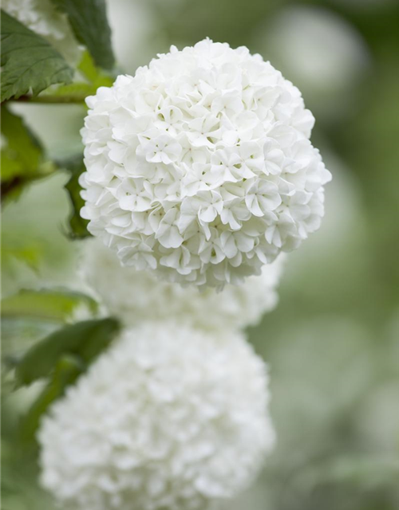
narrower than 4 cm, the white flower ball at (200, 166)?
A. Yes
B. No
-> B
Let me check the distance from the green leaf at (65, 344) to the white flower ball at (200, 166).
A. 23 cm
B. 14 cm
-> B
